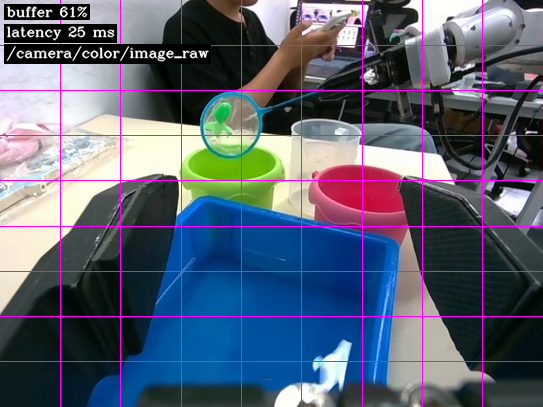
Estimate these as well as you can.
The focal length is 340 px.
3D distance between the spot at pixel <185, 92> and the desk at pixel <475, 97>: 91.3 centimeters
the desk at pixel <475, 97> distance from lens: 104.6 centimeters
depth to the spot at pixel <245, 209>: 31.2 centimeters
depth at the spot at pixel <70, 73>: 70.0 centimeters
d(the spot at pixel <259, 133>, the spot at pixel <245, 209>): 10.2 centimeters
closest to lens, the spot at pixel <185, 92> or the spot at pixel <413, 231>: the spot at pixel <413, 231>
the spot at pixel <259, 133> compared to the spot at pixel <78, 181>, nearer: the spot at pixel <259, 133>
